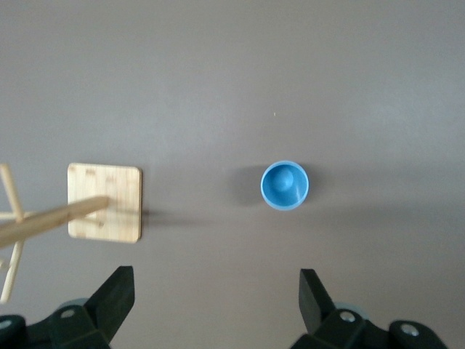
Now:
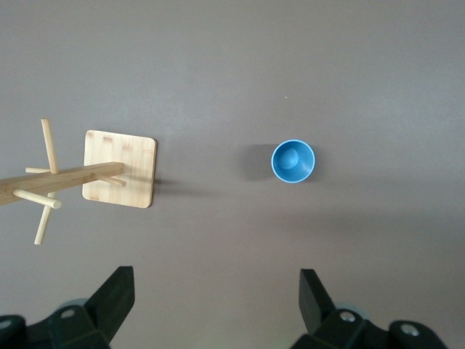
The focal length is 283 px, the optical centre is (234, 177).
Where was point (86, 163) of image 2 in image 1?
[69, 199]
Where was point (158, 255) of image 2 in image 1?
[151, 291]
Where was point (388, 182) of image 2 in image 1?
[394, 197]
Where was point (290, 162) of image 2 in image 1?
[285, 182]
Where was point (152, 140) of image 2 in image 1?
[137, 170]
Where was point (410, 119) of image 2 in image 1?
[413, 127]
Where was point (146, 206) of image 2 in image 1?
[135, 239]
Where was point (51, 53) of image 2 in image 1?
[28, 88]
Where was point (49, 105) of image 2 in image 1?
[29, 141]
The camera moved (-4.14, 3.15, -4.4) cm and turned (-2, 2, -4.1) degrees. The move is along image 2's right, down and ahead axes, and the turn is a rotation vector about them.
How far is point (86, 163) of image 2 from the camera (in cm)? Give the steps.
In image 1: (69, 199)
Lens distortion: small
Corrected for the turn = (69, 199) rotated by (2, -2, 4.1) degrees = (55, 177)
Parallax in x = 55 - 86 = -31 px
Pixels from centre = 55 - 234 = -179 px
Depth = (focal length × move right - pixels from centre × move ahead) / parallax = (283 × (-4.14) - (-179) × (-4.4)) / (-31) = (-1171.62 - 787.6) / (-31) = -1959.22 / (-31) = 63.2 cm
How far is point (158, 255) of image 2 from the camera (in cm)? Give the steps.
In image 1: (151, 291)
Lens distortion: small
Corrected for the turn = (151, 291) rotated by (2, -2, 4.1) degrees = (134, 274)
Parallax in x = 134 - 158 = -24 px
Pixels from centre = 134 - 234 = -100 px
Depth = (focal length × move right - pixels from centre × move ahead) / parallax = (283 × (-4.14) - (-100) × (-4.4)) / (-24) = (-1171.62 - 440) / (-24) = -1611.62 / (-24) = 67.2 cm
